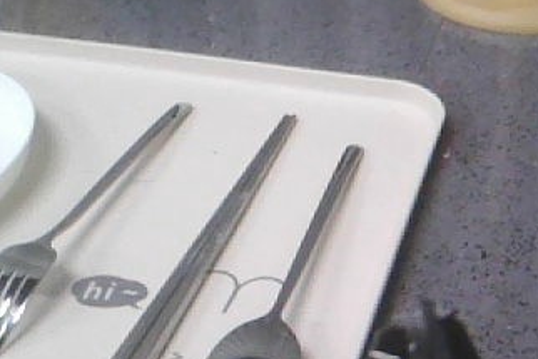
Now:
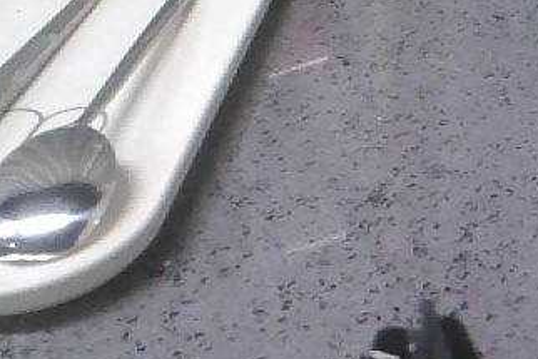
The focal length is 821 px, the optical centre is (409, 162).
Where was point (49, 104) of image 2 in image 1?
[242, 269]
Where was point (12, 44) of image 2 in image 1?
[210, 191]
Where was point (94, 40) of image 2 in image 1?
[276, 198]
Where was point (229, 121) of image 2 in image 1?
[386, 310]
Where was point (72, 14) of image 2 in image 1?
[259, 166]
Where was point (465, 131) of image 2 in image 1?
out of view
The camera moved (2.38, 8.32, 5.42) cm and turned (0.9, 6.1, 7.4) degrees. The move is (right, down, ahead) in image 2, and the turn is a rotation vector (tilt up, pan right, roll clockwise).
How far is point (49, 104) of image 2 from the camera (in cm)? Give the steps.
Match in image 1: (242, 269)
Lens distortion: small
Corrected for the turn = (242, 269) rotated by (-0.9, -6.1, -7.4) degrees = (165, 312)
Disparity in y = 312 − 104 = 208 px
Pixels from centre = 312 − 162 = 150 px
Depth = (focal length × move down − pixels from centre × move ahead) ÷ disparity = (821 × 8.32 − 150 × 5.42) ÷ 208 = (6830.72 − 813) ÷ 208 = 6017.72 ÷ 208 = 28.9 cm
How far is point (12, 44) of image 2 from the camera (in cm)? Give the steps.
Match in image 1: (210, 191)
Lens distortion: small
Corrected for the turn = (210, 191) rotated by (-0.9, -6.1, -7.4) degrees = (121, 237)
Disparity in y = 237 − 44 = 193 px
Pixels from centre = 237 − 162 = 75 px
Depth = (focal length × move down − pixels from centre × move ahead) ÷ disparity = (821 × 8.32 − 75 × 5.42) ÷ 193 = (6830.72 − 406.5) ÷ 193 = 6424.22 ÷ 193 = 33.3 cm
